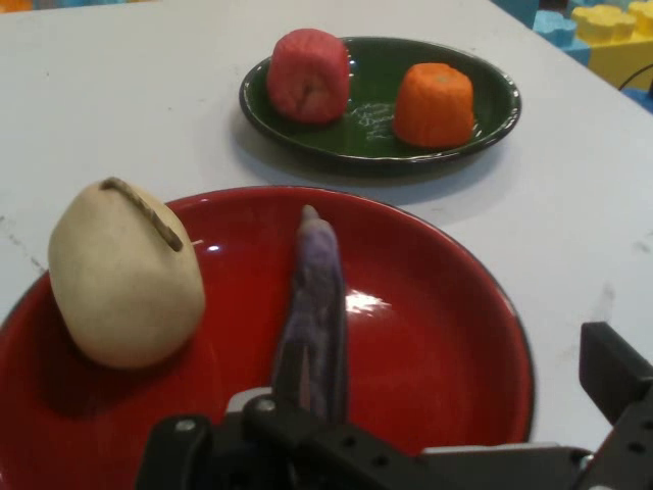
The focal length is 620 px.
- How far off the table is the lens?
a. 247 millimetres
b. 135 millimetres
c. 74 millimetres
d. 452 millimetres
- a.
